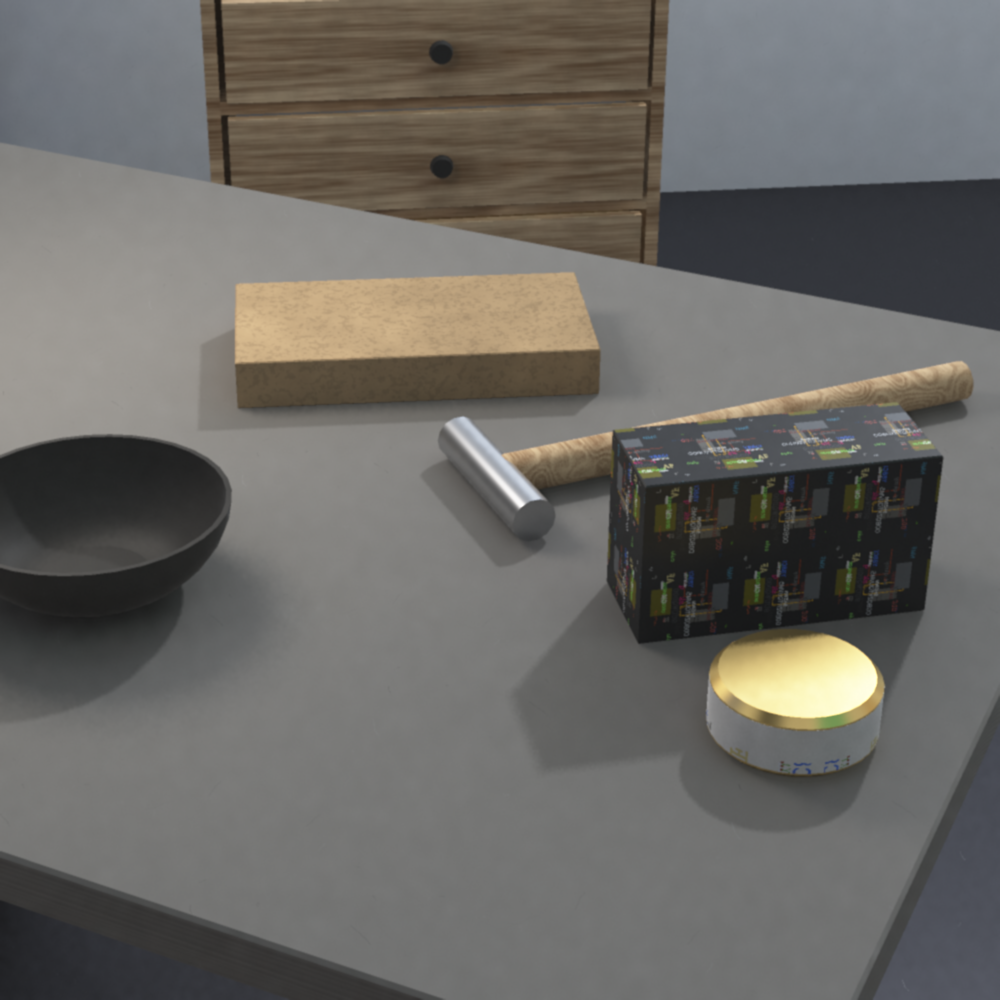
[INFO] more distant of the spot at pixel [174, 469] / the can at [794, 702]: The spot at pixel [174, 469]
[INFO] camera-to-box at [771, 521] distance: 112 centimetres
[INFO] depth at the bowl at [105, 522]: 123 centimetres
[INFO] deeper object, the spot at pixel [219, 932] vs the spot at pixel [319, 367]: The spot at pixel [319, 367]
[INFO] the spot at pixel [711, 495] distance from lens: 110 centimetres
